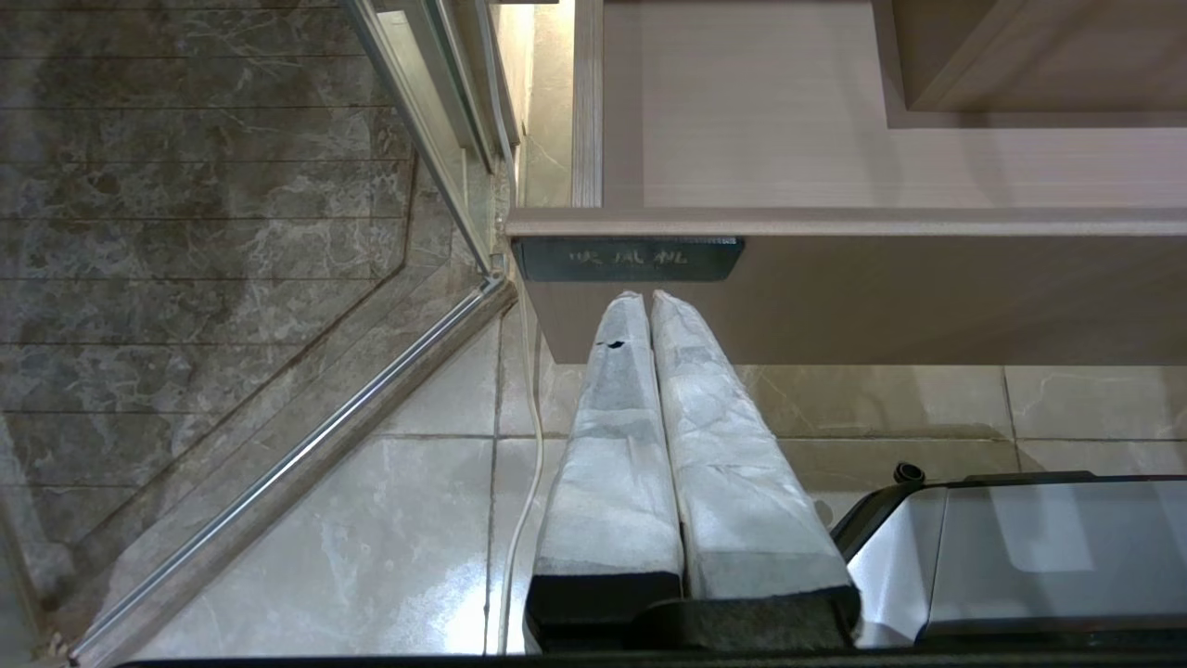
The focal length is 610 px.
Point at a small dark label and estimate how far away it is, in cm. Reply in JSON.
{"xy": [627, 258], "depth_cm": 25.7}
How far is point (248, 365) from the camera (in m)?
0.656
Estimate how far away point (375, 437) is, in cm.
65.3
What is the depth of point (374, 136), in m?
0.735
